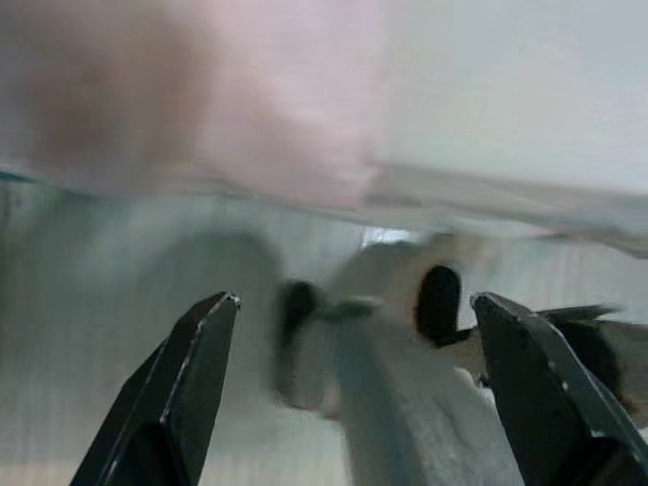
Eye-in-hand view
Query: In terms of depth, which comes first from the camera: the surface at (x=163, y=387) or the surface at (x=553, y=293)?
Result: The surface at (x=163, y=387).
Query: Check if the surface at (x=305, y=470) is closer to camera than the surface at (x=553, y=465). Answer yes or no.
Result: No.
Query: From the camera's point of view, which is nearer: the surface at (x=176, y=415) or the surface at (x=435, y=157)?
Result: The surface at (x=176, y=415).
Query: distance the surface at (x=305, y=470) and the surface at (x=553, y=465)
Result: 70.7 centimeters.
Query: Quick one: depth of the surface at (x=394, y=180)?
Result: 26.2 centimeters.
